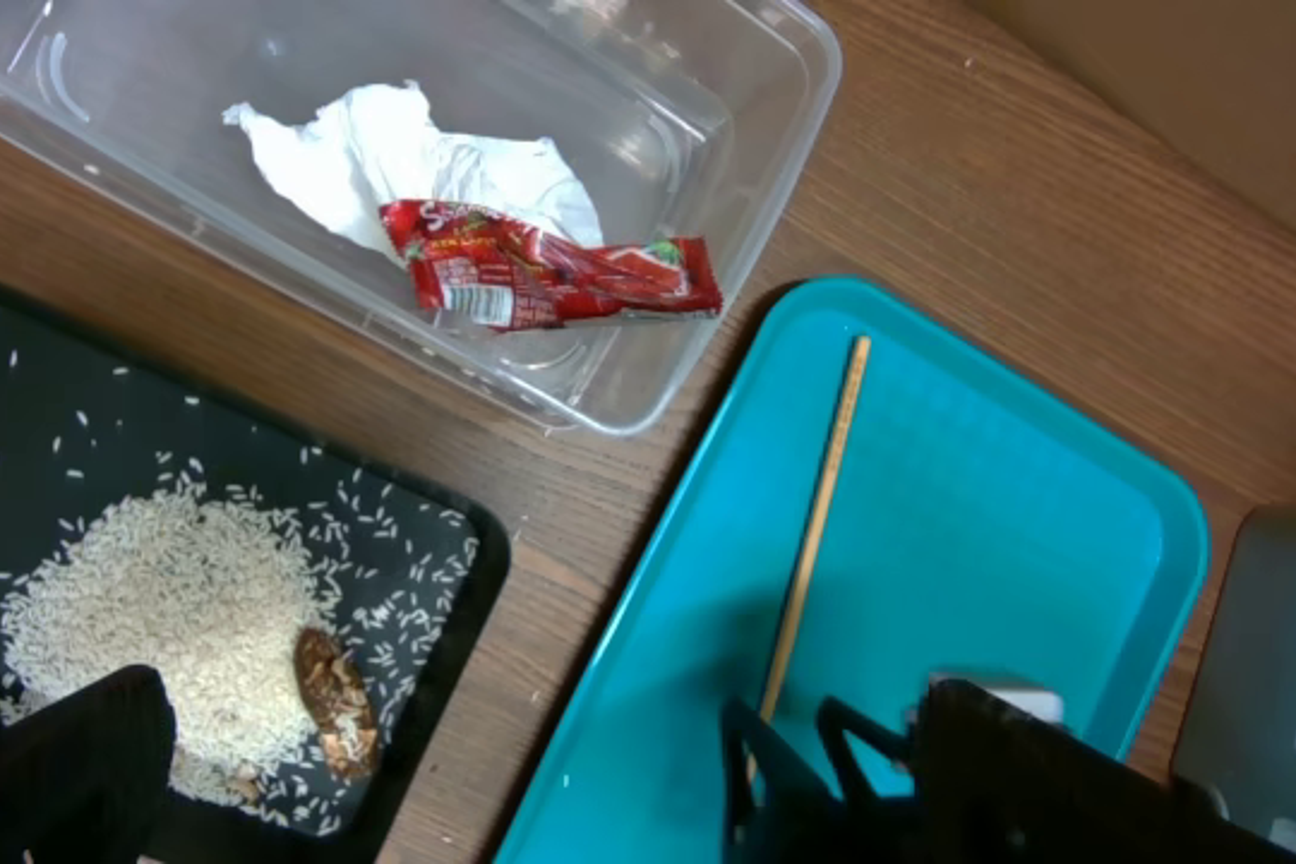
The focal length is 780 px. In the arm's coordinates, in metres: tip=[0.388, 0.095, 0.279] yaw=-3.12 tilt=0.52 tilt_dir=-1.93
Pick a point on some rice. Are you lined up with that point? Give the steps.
Rice: pixel (178, 591)
Where the gripper would land: (422, 515)
Gap right in the picture ≈ -0.108 m
Gap up in the picture ≈ -0.034 m
Picture right, in the arm's axes = (cos(yaw), sin(yaw)) = (cos(-3.12), sin(-3.12)) = (-1.000, -0.022)
Picture up, in the arm's axes = (-sin(yaw), cos(yaw)) = (0.022, -1.000)
Move = gap right * picture right + gap up * picture up = -0.108 * (-1.000, -0.022) + (-0.034) * (0.022, -1.000) = (0.107, 0.036) m
Target = tip + move = (0.388, 0.095) + (0.107, 0.036) = (0.495, 0.131) m
Distance to move = sqrt(0.107^2 + 0.036^2) = 0.113 m
Lined up (within 0.02 m)? 0.113 >= 0.02, so no
